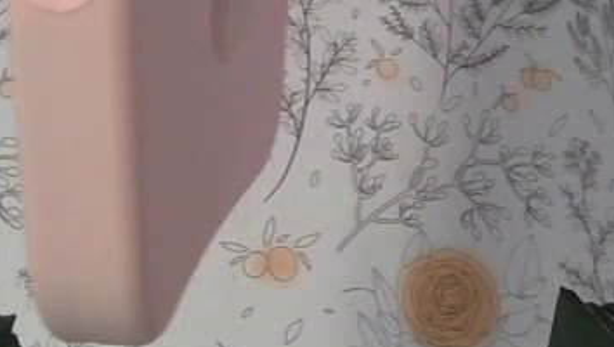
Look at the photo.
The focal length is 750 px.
Which is the more faraway one, pixel (x=585, y=179) or pixel (x=118, y=28)?
=> pixel (x=585, y=179)
How far off is pixel (x=248, y=92) from whoever took this picture in mm?
=> 108 mm
Quick one: depth of pixel (x=488, y=104) in mm?
=> 316 mm
Can you tell if pixel (x=195, y=222) is more than 60 mm away from the camera?
=> yes
